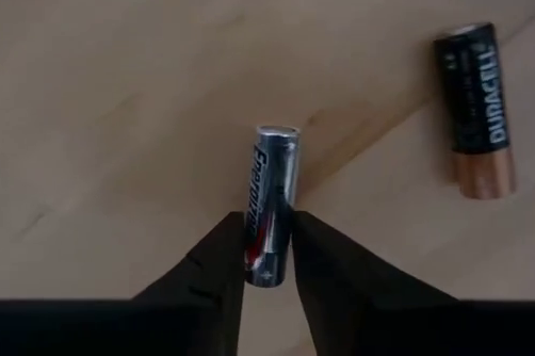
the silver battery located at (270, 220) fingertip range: 1.6 cm
